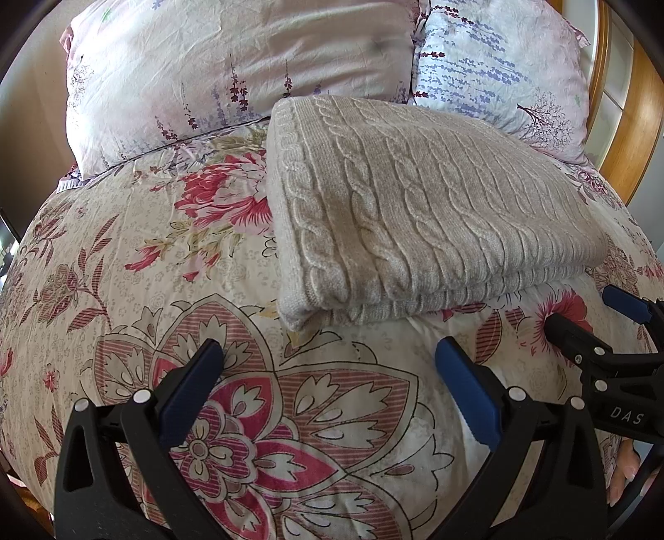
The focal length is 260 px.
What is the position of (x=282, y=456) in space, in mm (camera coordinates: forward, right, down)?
(84, -20, 76)

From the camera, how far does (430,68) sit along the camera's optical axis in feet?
0.799

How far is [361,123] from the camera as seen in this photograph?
149 millimetres

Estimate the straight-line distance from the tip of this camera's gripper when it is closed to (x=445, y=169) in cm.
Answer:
11.8

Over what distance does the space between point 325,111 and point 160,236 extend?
0.153 m

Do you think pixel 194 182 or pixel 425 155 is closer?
pixel 425 155

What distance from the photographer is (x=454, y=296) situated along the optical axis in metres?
0.119

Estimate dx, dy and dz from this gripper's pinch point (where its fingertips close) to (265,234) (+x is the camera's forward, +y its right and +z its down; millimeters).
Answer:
(27, -41, -58)

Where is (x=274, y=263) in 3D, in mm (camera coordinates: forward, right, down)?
(144, -32, -4)

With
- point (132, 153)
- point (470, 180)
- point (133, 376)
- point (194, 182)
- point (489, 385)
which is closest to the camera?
point (489, 385)

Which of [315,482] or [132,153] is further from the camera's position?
[132,153]

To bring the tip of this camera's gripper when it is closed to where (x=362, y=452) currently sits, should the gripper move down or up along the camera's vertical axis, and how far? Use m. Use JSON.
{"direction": "down", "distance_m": 0.039}

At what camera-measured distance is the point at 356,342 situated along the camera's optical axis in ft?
0.384

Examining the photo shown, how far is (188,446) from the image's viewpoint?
0.272ft

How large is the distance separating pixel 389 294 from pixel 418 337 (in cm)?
3.4

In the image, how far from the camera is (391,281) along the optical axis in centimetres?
9.9

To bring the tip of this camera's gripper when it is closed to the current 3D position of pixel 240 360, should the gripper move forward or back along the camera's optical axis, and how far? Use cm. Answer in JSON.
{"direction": "back", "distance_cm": 2.0}

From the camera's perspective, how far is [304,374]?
107 mm

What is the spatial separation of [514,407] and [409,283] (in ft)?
0.210

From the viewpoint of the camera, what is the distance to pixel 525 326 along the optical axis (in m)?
0.117

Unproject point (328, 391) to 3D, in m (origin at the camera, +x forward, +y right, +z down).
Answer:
(0.102, -0.001, 0.052)

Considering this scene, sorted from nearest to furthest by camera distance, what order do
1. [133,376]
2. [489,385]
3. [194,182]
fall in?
[489,385], [133,376], [194,182]

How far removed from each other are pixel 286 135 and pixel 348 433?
16.1cm

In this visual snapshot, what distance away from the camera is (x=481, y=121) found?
204mm

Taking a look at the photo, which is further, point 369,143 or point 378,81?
point 378,81

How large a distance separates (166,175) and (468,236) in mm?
275

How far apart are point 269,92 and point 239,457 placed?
0.328 meters
